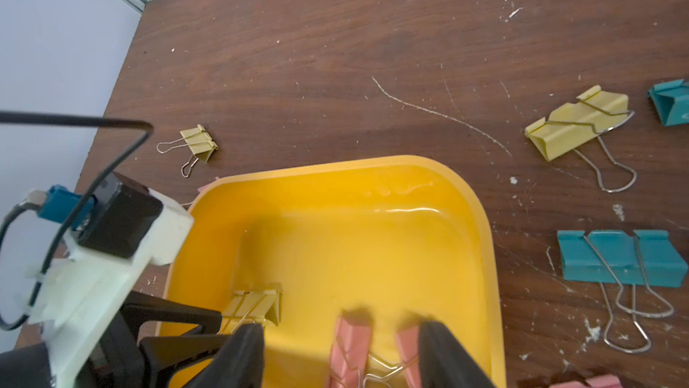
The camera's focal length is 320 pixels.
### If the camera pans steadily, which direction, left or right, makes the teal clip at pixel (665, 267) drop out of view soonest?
left

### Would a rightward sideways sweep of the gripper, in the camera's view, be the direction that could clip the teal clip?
yes

